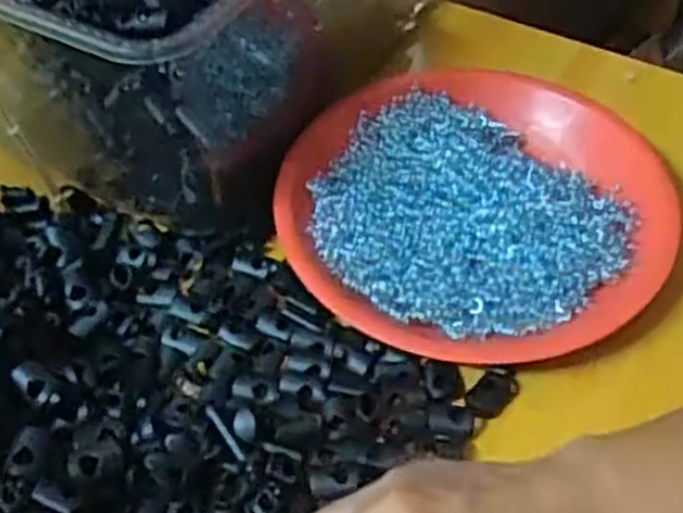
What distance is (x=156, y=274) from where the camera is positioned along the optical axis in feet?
1.40

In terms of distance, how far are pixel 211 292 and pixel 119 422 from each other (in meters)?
0.09

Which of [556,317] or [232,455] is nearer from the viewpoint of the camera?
[232,455]

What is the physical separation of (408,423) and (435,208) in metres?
0.11

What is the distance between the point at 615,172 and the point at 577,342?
0.11 metres

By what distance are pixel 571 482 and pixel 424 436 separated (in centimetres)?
10.6

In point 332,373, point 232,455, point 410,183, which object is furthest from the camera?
point 410,183

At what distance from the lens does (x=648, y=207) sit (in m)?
0.43

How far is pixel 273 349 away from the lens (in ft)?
1.30

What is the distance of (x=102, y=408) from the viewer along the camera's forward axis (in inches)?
14.24

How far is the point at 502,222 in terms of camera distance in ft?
1.34

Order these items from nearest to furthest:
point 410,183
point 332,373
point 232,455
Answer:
point 232,455 < point 332,373 < point 410,183

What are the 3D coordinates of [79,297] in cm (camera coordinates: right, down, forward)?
(-11.9, 1.8, 39.9)

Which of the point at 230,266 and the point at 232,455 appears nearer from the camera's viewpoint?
the point at 232,455

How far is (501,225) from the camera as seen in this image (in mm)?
406

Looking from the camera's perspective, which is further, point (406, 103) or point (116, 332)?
point (406, 103)

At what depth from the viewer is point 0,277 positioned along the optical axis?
1.277 feet

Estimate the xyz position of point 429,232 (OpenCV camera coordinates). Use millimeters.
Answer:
(42, -12, 413)

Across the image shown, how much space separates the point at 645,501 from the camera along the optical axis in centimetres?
26.0

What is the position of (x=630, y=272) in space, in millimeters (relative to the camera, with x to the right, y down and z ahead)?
(135, 7, 401)

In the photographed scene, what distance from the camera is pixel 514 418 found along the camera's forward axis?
37.5 cm

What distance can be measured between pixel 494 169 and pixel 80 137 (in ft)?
0.69

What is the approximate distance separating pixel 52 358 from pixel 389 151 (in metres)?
0.19
